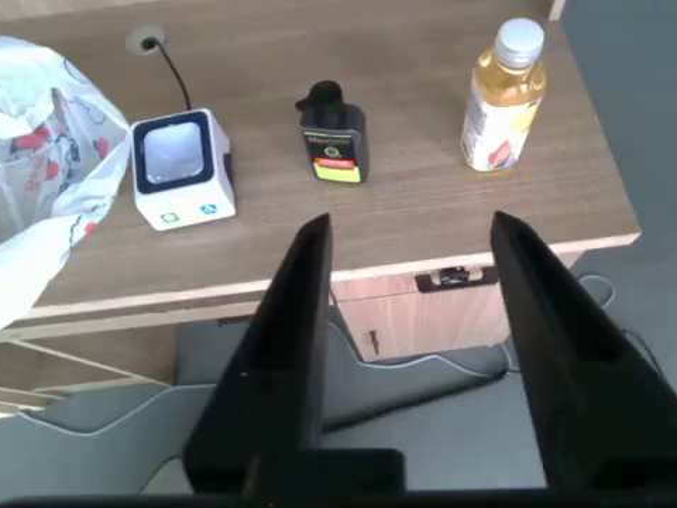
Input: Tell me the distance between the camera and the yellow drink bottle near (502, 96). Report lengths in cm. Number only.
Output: 42
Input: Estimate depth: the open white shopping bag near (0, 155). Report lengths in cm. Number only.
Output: 63
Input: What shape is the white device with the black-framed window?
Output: It is roughly a cube with rounded edges.
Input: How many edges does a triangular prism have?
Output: A triangular prism has nine edges.
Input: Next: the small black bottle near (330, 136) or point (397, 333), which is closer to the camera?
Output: small black bottle near (330, 136)
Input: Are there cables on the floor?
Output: Yes, there are cables running along the floor.
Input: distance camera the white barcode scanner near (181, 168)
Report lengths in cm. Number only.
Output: 52
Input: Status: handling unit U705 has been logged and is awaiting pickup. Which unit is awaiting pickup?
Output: The unit awaiting pickup is U705.
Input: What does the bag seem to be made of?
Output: Thin plastic
